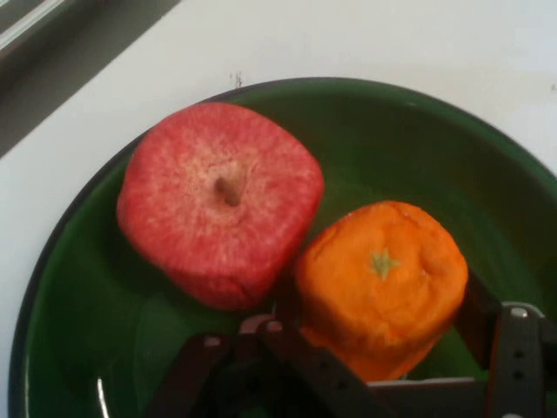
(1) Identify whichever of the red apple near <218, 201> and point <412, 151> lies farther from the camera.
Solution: point <412, 151>
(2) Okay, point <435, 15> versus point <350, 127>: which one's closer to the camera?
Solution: point <350, 127>
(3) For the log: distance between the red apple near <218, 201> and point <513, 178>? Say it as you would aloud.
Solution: thirteen centimetres
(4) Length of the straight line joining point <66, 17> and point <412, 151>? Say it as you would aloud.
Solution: nineteen centimetres
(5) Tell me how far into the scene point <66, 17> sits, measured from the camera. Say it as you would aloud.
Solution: twenty-eight centimetres
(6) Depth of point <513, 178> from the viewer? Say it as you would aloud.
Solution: twenty-two centimetres
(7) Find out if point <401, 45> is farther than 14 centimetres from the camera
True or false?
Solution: true
